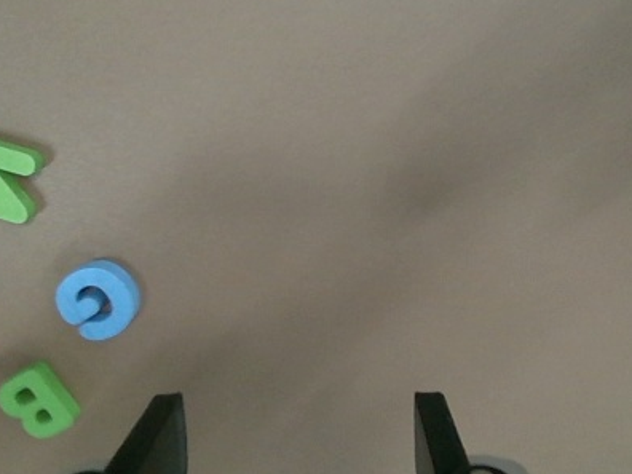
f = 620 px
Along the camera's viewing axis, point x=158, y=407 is 15.0cm out.
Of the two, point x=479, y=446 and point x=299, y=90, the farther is point x=479, y=446.
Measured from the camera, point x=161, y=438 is 14.1cm away.
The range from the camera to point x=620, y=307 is 25.4cm.
